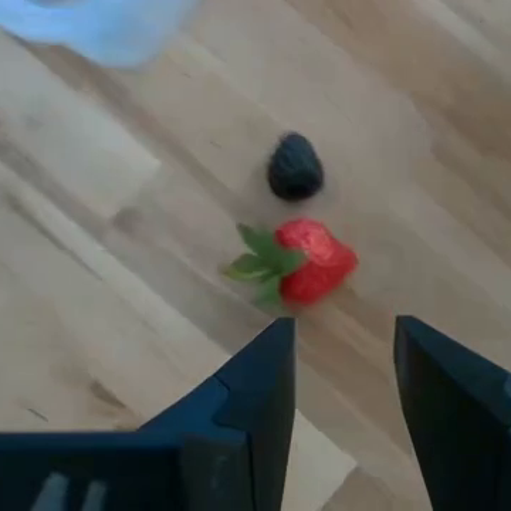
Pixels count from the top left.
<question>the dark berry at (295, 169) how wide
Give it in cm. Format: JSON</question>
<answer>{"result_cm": 2.1}</answer>
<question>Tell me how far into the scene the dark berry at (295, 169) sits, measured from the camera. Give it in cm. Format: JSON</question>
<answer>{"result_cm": 17.8}</answer>
